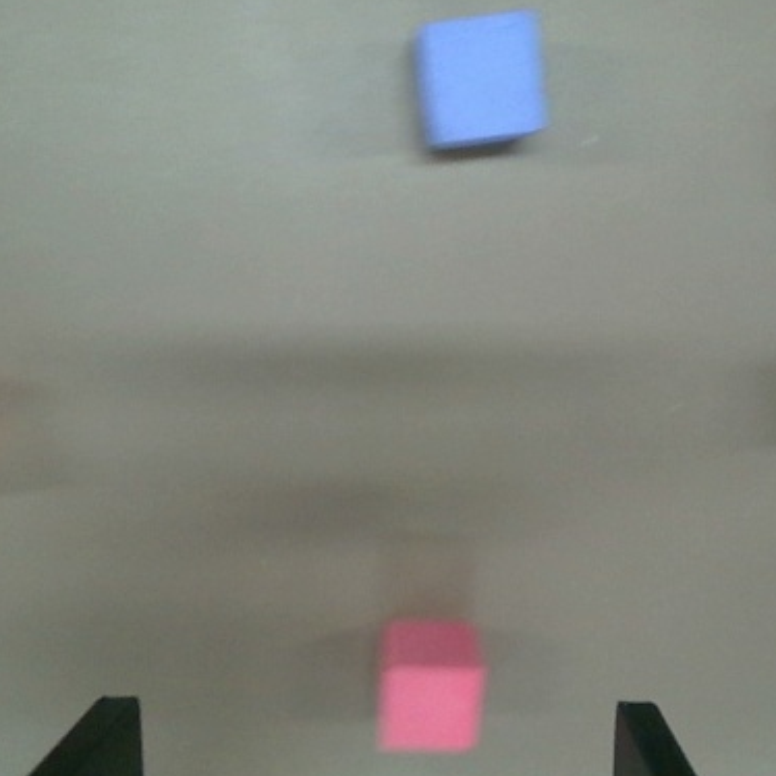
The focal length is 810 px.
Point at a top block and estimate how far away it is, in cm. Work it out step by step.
Position in the image: (478, 63)
Opposite edges: (474, 18), (489, 144)
Apparent size = sqrt((489 - 474)**2 + (144 - 18)**2) = 127 px
Actual size ~ 6.2 cm
Depth = focal length * actual size / apparent size = 810 * 6.2 / 127 = 39.5 cm
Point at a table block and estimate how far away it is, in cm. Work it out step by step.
Position in the image: (432, 667)
Opposite edges: (429, 752), (434, 621)
Apparent size = sqrt((434 - 429)**2 + (752 - 621)**2) = 131 px
Actual size ~ 8.4 cm
Depth = focal length * actual size / apparent size = 810 * 8.4 / 131 = 51.9 cm
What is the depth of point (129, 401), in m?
0.500
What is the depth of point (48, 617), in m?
0.534
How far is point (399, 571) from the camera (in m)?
0.549
